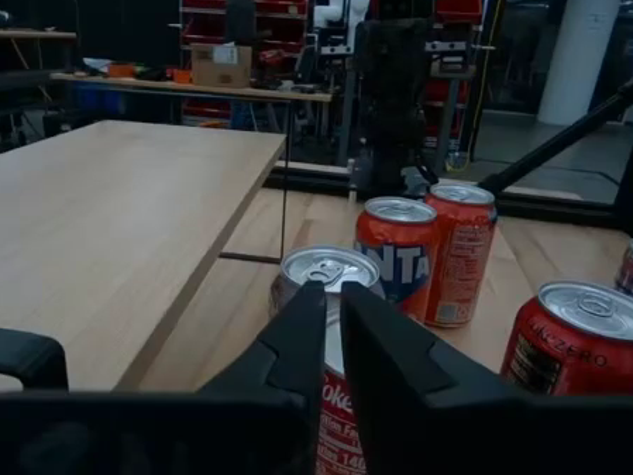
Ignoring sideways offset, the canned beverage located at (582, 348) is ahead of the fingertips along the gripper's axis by 8 cm.
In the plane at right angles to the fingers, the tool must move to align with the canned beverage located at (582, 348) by 13 cm right and 7 cm down.
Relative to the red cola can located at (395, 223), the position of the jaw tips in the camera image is lower.
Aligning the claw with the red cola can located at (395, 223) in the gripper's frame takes 6 cm right and 6 cm down.
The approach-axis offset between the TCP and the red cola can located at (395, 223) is 21 cm.
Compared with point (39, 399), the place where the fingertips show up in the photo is higher.
